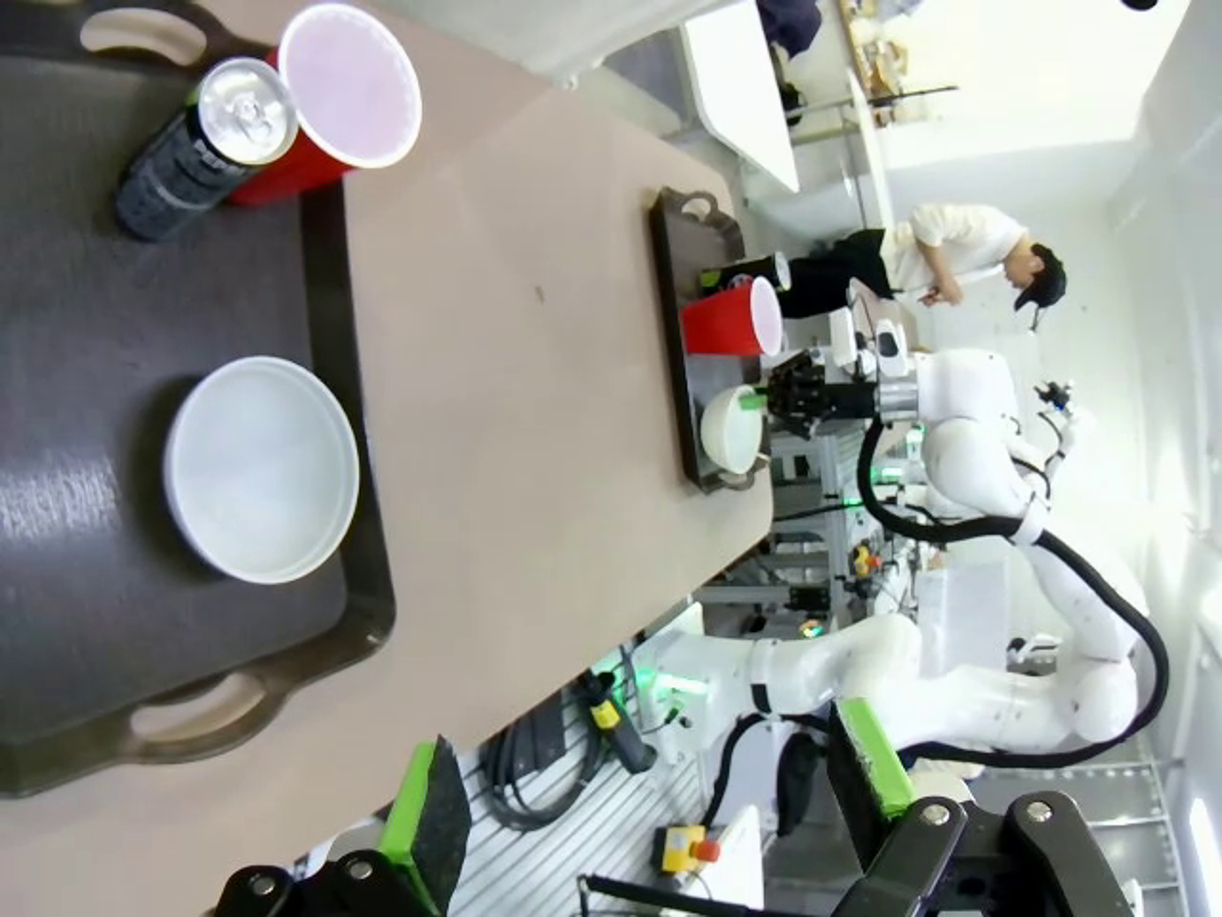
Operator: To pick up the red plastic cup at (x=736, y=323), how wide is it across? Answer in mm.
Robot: 79 millimeters.
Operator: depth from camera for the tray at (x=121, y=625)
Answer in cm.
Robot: 29.0 centimeters.
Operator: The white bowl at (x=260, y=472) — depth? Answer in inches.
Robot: 14.2 inches.
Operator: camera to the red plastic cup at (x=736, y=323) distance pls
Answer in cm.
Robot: 80.2 centimeters.
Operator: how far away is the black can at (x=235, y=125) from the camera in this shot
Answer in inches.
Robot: 9.2 inches.
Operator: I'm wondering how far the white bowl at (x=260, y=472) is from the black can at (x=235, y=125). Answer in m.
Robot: 0.195 meters.
